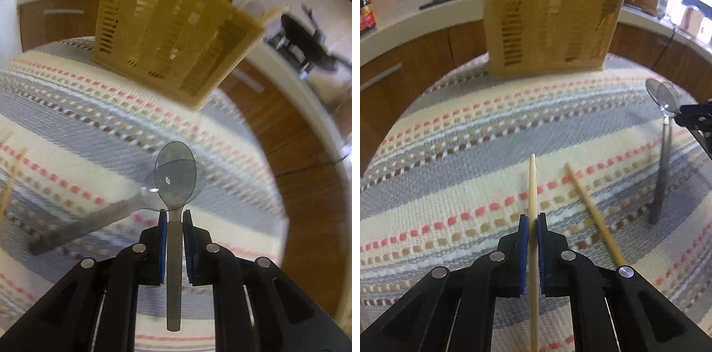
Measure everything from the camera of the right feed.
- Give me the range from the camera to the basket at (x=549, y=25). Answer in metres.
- 0.171 m
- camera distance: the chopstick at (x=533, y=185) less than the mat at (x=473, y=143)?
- yes
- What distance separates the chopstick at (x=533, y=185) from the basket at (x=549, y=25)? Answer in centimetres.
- 19.3 cm
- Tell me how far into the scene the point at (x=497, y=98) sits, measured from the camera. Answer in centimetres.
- 20.9 cm
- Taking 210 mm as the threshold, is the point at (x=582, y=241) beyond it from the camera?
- no
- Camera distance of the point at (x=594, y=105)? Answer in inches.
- 8.3 in
